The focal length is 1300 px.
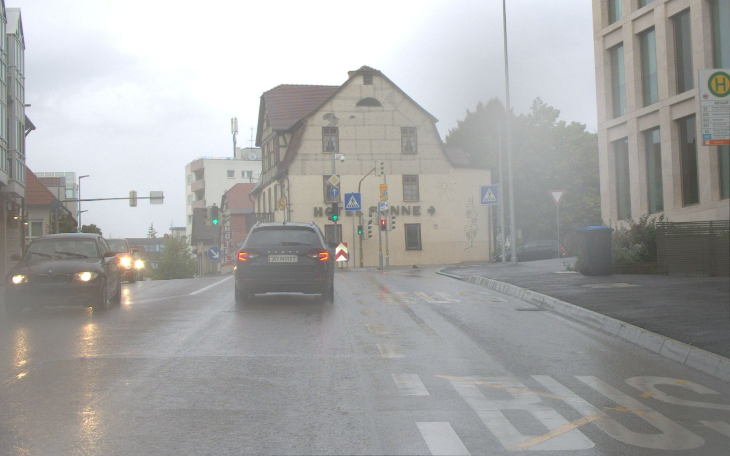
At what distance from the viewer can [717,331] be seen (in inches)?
598

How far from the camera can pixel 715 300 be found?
63.7ft

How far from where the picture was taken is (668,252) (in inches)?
1256

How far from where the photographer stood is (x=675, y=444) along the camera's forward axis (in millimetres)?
8745

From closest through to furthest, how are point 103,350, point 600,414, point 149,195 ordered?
point 600,414 → point 103,350 → point 149,195

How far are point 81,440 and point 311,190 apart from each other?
71.2 m

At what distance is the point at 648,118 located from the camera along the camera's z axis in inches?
1956

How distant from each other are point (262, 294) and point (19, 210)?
26.9 meters

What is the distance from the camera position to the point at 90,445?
8.56 m

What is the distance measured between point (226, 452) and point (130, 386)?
318 cm

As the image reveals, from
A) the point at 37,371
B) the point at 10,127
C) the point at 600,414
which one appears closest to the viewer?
the point at 600,414

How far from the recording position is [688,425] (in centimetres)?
950

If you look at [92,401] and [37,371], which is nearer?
[92,401]

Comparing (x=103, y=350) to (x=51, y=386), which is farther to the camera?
(x=103, y=350)

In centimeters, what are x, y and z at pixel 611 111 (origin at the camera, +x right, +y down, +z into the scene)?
(1012, -451, 5288)

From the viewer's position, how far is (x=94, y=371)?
12.8m

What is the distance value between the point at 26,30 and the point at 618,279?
26.7 meters

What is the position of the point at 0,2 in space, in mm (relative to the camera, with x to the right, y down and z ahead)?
(-11374, -6884, 40906)

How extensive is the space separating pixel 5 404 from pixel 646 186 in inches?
1647

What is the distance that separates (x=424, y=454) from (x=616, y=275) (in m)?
19.3

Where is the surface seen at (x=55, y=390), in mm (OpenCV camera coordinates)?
(-2669, 1441, 11319)

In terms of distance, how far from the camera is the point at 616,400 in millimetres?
10729
